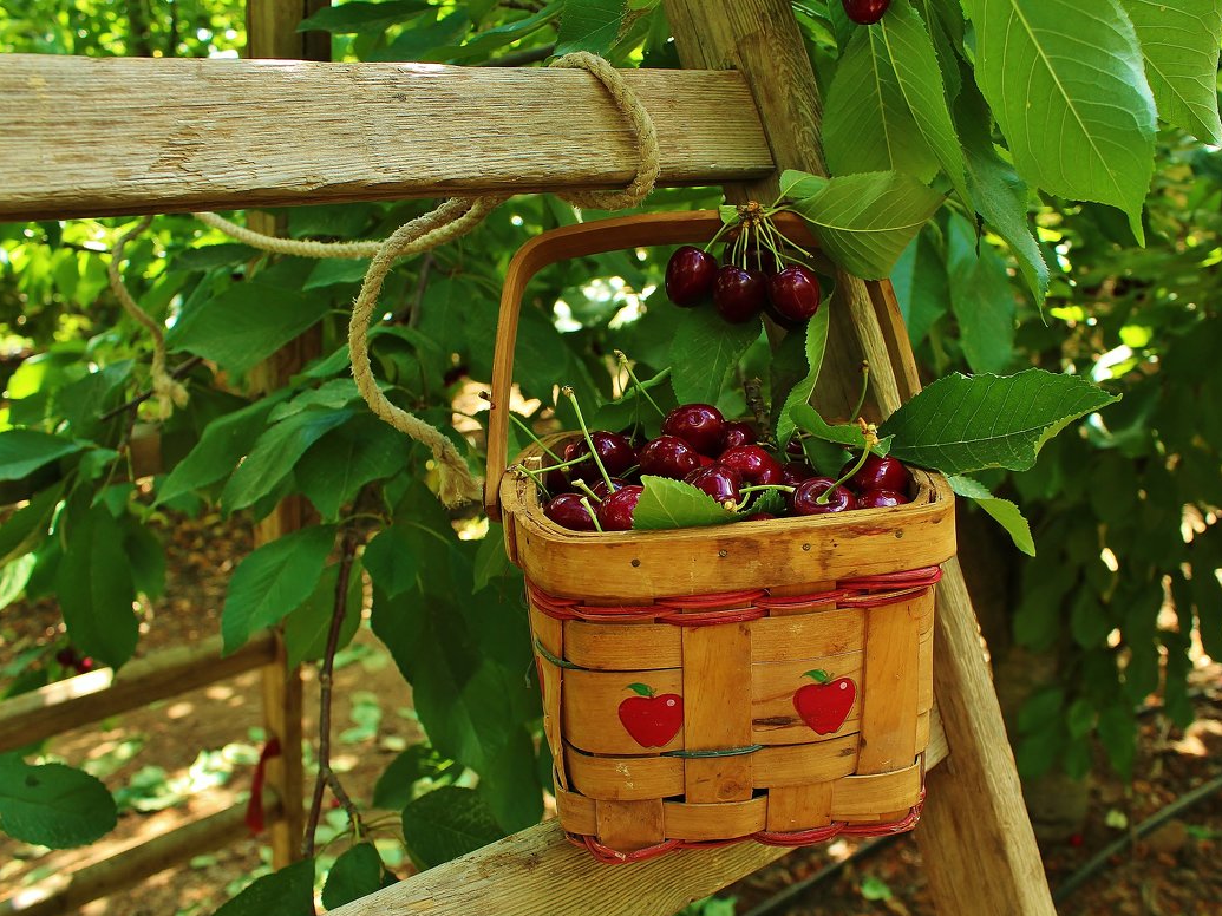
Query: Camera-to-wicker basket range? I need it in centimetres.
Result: ~60.4 cm
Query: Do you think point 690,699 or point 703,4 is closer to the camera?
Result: Point 690,699
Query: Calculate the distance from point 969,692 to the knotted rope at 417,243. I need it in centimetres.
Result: ~33.4 cm
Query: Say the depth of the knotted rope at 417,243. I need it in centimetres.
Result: ~70.7 cm
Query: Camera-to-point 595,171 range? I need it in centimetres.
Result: ~65.3 cm
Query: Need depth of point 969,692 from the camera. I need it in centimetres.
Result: ~73.4 cm
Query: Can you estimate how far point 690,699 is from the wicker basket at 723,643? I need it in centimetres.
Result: ~2.6 cm
